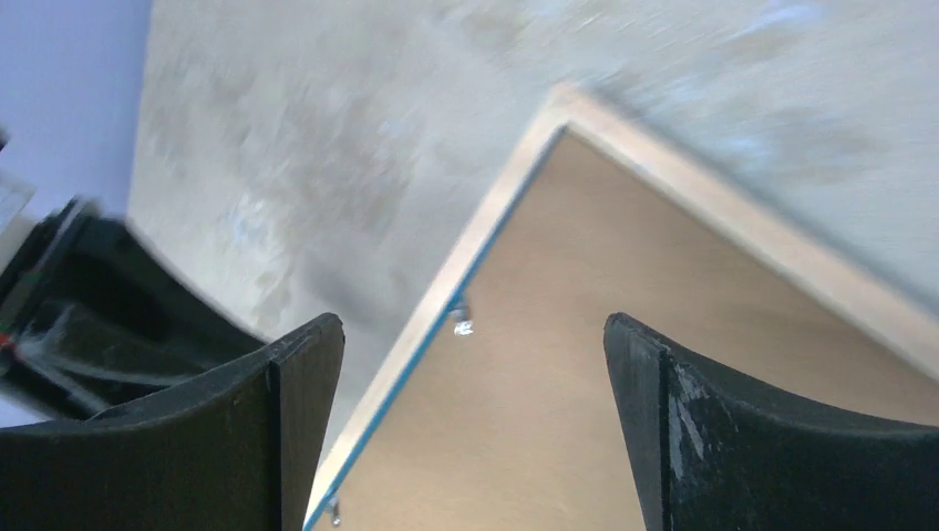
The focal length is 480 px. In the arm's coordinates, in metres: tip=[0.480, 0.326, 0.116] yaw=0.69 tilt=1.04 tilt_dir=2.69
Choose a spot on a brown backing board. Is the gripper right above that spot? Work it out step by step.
Brown backing board: at (494, 454)
Where the gripper would land: (591, 307)
Error right in the image ≈ -0.056 m
Error up in the image ≈ -0.082 m
Image right, in the arm's axes = (cos(yaw), sin(yaw)) = (cos(0.69), sin(0.69)) = (0.771, 0.637)
Image up, in the arm's axes = (-sin(yaw), cos(yaw)) = (-0.637, 0.771)
Move = error right * image right + error up * image up = -0.056 * (0.771, 0.637) + (-0.082) * (-0.637, 0.771) = (0.009, -0.099) m
New position = tip + move = (0.480, 0.326) + (0.009, -0.099) = (0.489, 0.227) m
Length of the move = sqrt(0.009^2 + (-0.099)^2) = 0.099 m
Lined up (within 0.02 m)? 0.099 >= 0.02, so no
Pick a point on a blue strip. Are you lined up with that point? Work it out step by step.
Blue strip: at (549, 144)
Where the gripper would land: (591, 307)
Error right in the image ≈ -0.019 m
Error up in the image ≈ 0.079 m
Image right, in the arm's axes = (cos(yaw), sin(yaw)) = (cos(0.69), sin(0.69)) = (0.771, 0.637)
Image up, in the arm's axes = (-sin(yaw), cos(yaw)) = (-0.637, 0.771)
Move = error right * image right + error up * image up = -0.019 * (0.771, 0.637) + 0.079 * (-0.637, 0.771) = (-0.065, 0.049) m
New position = tip + move = (0.480, 0.326) + (-0.065, 0.049) = (0.415, 0.375) m
Length of the move = sqrt((-0.065)^2 + 0.049^2) = 0.081 m
Lined up (within 0.02 m)? 0.081 >= 0.02, so no
